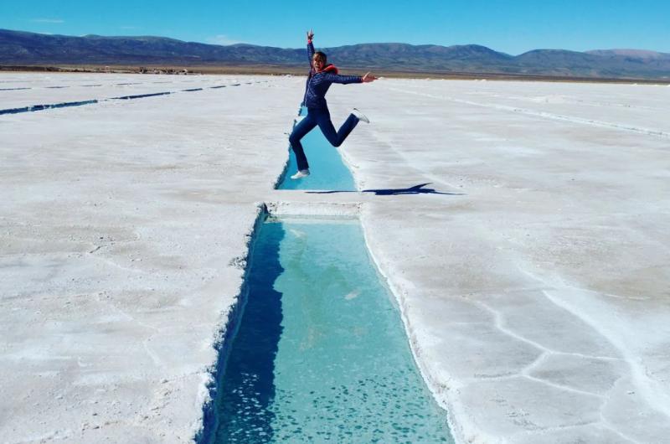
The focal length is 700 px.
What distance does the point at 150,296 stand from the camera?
367cm

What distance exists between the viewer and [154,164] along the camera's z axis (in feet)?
27.1

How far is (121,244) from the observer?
15.3 feet

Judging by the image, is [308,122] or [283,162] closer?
[308,122]

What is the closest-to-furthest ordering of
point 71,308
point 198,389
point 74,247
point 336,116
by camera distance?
1. point 198,389
2. point 71,308
3. point 74,247
4. point 336,116

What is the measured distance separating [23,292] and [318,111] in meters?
3.54

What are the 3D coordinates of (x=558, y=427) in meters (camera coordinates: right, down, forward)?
(0.78, 0.72, 2.46)

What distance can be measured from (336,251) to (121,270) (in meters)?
1.58

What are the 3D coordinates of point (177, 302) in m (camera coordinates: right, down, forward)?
(-0.81, 0.41, 3.59)

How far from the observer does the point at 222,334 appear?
3168mm

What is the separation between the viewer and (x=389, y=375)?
3064mm

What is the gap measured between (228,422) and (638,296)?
2481 mm

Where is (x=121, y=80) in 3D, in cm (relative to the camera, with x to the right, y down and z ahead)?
(-1325, -877, 4362)

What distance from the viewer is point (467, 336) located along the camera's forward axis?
3277mm

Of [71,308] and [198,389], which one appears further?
[71,308]

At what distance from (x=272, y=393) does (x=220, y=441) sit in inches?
16.5

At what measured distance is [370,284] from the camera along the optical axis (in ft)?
14.3

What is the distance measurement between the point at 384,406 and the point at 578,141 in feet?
32.9

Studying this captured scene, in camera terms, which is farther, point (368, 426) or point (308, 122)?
point (308, 122)

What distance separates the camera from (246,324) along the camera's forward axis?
3.63 m

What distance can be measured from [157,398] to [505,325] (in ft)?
5.65

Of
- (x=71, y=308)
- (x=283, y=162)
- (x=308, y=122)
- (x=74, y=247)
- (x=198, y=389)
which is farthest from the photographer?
(x=283, y=162)

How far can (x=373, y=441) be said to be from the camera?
99.8 inches
